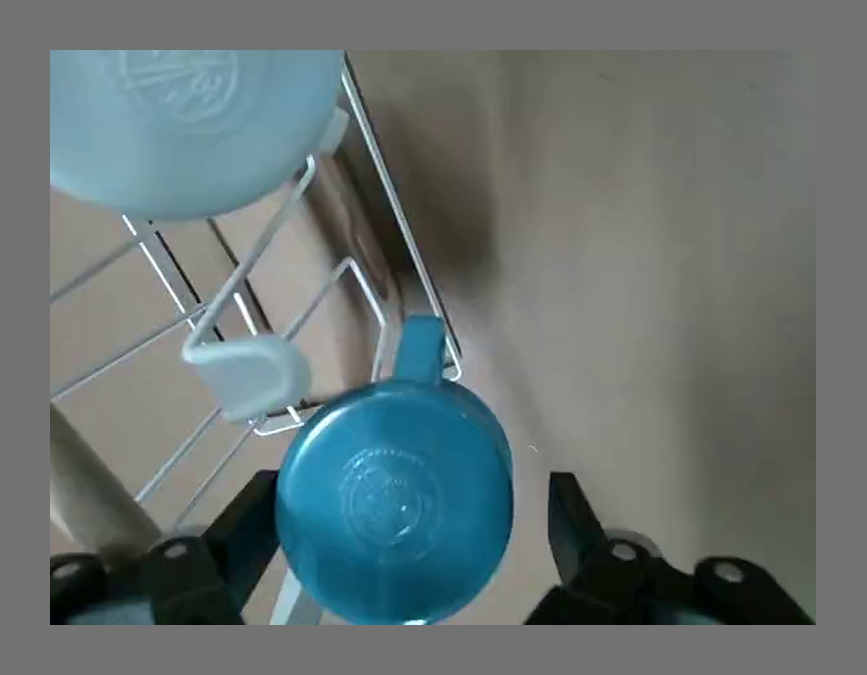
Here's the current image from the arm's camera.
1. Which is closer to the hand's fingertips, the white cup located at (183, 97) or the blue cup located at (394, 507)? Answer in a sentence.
The fingertips lie closer to one of the white cup located at (183, 97) and the blue cup located at (394, 507): the blue cup.
